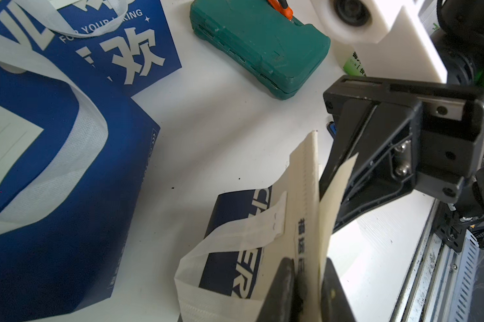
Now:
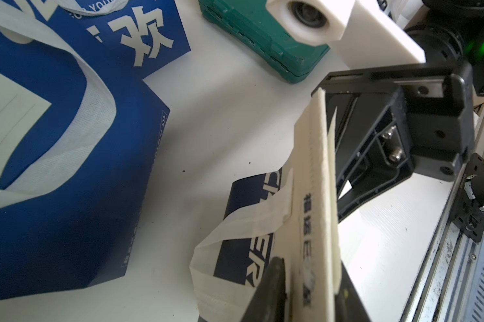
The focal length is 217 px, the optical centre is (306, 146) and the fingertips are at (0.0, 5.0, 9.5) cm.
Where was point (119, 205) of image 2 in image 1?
[108, 226]
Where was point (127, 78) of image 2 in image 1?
[119, 100]
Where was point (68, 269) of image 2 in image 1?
[56, 295]
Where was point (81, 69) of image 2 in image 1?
[75, 95]
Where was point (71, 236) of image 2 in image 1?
[59, 261]
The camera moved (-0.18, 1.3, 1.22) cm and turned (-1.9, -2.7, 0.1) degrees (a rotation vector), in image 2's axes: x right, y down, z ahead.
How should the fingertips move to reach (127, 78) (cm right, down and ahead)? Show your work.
In image 1: (119, 100)
Lens distortion: small, but non-square pixels can throw off triangulation
Estimated depth ~ 22.3 cm
Right of the camera ~ -18.5 cm
Down from the camera ~ -6.5 cm
From the fingertips = (right, down, depth) - fingertips = (-18.5, -6.5, 22.3) - (0.0, 5.0, 9.5) = (-18.5, -11.5, 12.8) cm
Would the fingertips close on that exact spot? no
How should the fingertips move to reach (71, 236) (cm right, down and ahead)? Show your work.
In image 1: (59, 261)
Lens distortion: small
Corrected for the turn = (59, 261) rotated by (1.9, 2.7, -0.1) degrees = (85, 247)
Shift in x = 85 - 71 = 14 px
Pixels from centre = 85 - 306 = -221 px
Depth = (focal length * move right - pixels from centre * move ahead) / shift = (217 * (-0.18) - (-221) * 1.22) / 14 = (-39.06 - (-269.62)) / 14 = 230.56 / 14 = 16.5 cm
Right of the camera ~ -17.9 cm
Down from the camera ~ 6.4 cm
From the fingertips = (right, down, depth) - fingertips = (-17.9, 6.4, 16.5) - (0.0, 5.0, 9.5) = (-17.9, 1.4, 7.0) cm
Would the fingertips close on that exact spot? no
